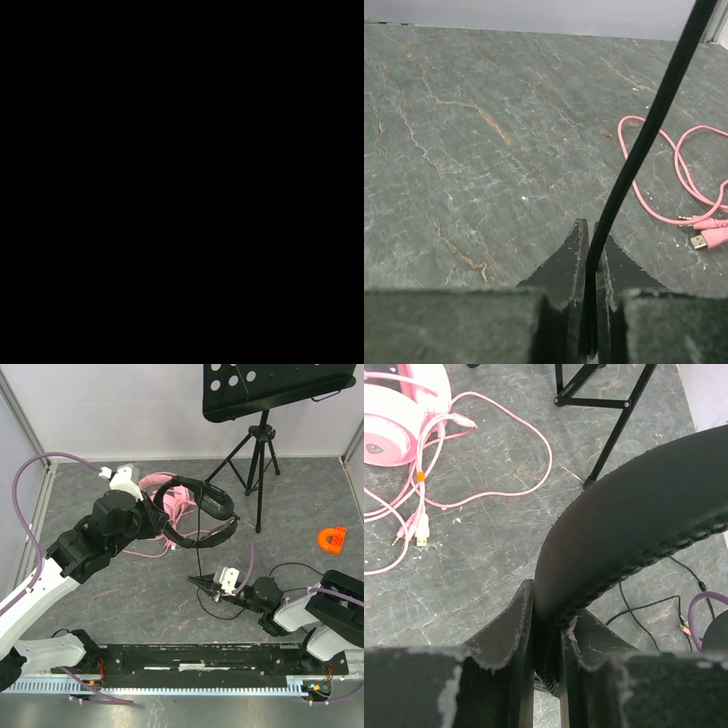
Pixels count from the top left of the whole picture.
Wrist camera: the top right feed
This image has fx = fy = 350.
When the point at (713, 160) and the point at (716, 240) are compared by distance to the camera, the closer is the point at (716, 240).
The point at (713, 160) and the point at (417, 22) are twenty-one inches apart.
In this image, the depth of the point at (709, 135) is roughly eighteen inches.
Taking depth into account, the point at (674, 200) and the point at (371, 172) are twelve inches apart.
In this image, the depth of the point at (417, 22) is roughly twenty-five inches.
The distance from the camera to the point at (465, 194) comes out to thirteen inches.
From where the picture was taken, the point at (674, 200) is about fourteen inches away.
